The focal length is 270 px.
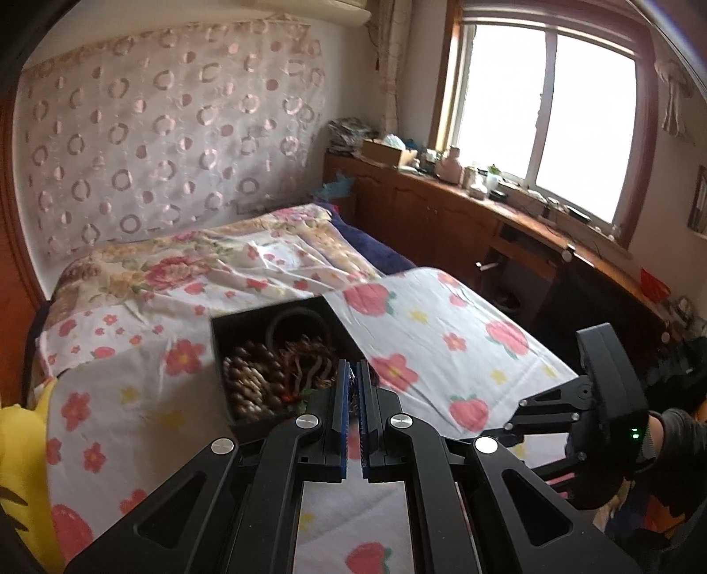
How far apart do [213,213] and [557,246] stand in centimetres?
218.0

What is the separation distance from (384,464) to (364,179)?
1.979 metres

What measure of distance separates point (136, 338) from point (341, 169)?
1856mm

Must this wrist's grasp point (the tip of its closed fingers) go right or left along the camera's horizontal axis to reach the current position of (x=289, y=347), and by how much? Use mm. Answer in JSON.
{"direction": "left", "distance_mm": 68}

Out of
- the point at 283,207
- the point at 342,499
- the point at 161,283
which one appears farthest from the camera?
the point at 283,207

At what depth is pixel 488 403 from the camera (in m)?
0.274

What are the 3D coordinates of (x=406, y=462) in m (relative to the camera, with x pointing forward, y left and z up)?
(0.065, -0.015, -0.046)

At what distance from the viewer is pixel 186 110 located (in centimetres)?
119.4

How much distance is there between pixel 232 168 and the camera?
167.0cm

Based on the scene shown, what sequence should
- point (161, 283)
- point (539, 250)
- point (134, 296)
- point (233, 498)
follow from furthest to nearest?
point (539, 250) → point (161, 283) → point (134, 296) → point (233, 498)

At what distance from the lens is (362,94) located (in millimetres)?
1871

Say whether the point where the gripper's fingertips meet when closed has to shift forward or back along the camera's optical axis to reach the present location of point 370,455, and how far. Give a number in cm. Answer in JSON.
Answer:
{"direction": "back", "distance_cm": 6.2}

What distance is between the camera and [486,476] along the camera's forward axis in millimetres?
52

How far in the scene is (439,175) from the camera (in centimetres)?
160.8

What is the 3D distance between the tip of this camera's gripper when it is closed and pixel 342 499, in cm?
13.9

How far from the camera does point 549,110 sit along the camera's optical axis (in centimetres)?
102.3

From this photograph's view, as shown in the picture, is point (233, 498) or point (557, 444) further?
point (557, 444)

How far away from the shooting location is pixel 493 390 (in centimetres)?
29.0

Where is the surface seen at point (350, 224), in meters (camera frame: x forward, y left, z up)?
(1.984, 0.019, 0.570)

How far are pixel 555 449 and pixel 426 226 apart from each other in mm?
1484

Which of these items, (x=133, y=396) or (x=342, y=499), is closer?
(x=342, y=499)

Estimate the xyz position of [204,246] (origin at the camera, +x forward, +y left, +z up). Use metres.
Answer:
(1.032, 0.639, 0.235)

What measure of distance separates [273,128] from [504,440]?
214.3cm

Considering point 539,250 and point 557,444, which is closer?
point 557,444

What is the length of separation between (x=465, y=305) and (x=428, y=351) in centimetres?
14.4

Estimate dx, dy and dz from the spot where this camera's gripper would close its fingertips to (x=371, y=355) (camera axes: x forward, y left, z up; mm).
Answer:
(189, -23, -31)

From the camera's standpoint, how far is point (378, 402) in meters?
0.093
